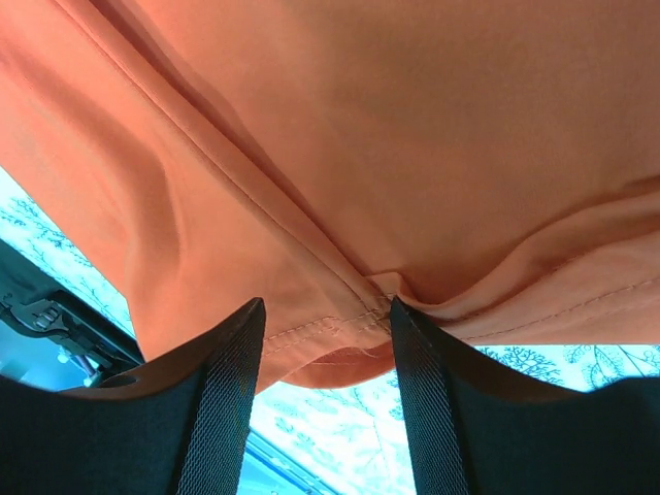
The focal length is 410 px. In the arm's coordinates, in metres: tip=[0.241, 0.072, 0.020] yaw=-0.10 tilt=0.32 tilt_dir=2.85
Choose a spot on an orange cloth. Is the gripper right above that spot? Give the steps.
Orange cloth: pixel (322, 157)
Where the gripper would land: (326, 304)
Error right in the image ≈ -0.001 m
Error up in the image ≈ 0.060 m
Image right, in the arm's axes = (cos(yaw), sin(yaw)) = (cos(-0.10), sin(-0.10)) = (0.995, -0.100)
Image up, in the arm's axes = (-sin(yaw), cos(yaw)) = (0.100, 0.995)
Move = error right × image right + error up × image up = -0.001 × (0.995, -0.100) + 0.060 × (0.100, 0.995) = (0.005, 0.060) m
Goal = tip + move = (0.241, 0.072) + (0.005, 0.060) = (0.246, 0.132) m
Distance to move = √(0.005² + 0.060²) = 0.060 m
Lined up (within 0.02 m)? 0.060 ≥ 0.02, so no
